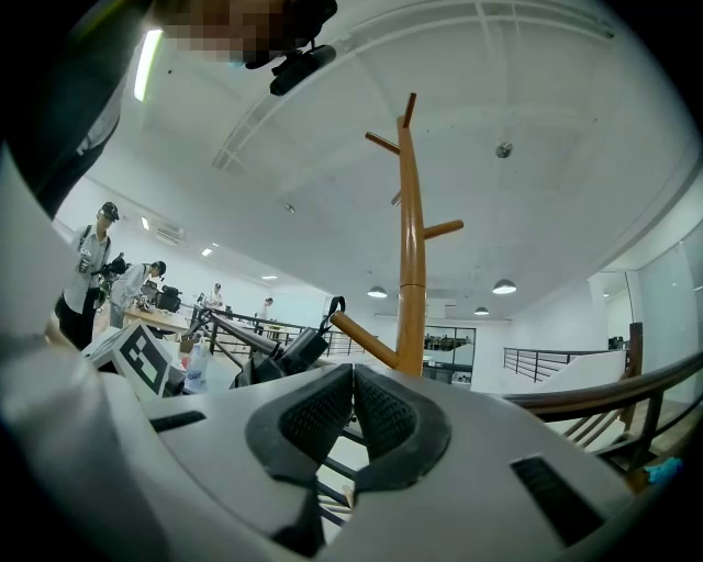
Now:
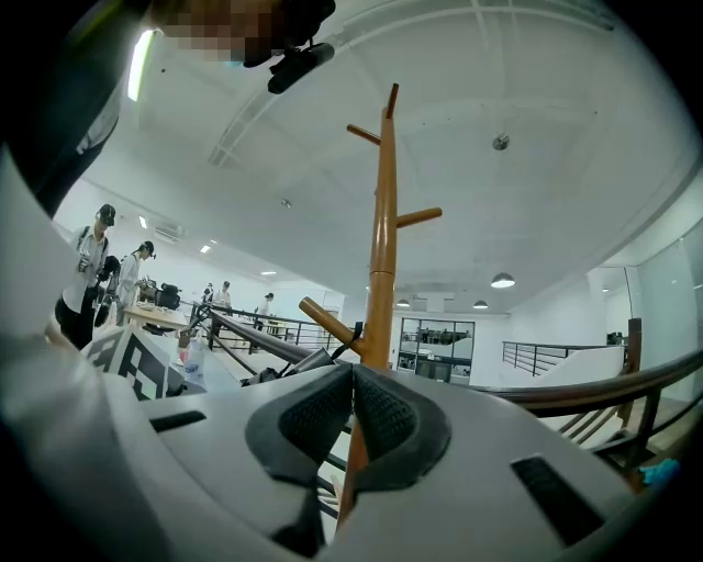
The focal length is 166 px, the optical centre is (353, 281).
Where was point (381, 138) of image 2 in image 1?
[400, 148]
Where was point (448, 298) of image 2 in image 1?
[450, 304]
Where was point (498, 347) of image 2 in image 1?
[499, 353]
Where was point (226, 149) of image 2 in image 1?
[231, 153]
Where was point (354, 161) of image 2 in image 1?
[358, 168]
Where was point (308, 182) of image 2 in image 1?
[311, 188]
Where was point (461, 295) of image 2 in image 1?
[463, 302]
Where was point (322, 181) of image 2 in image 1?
[325, 187]
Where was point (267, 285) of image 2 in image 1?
[268, 290]
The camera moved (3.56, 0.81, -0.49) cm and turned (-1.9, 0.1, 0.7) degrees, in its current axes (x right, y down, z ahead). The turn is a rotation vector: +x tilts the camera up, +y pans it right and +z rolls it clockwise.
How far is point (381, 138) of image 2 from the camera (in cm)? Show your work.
Same point in image 1: (400, 148)
Lens distortion: too large to triangulate
Depth by eye ≈ 26.7 cm
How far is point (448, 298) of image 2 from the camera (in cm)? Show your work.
Same point in image 1: (450, 304)
Lens distortion: too large to triangulate
Depth by eye ≈ 533.7 cm
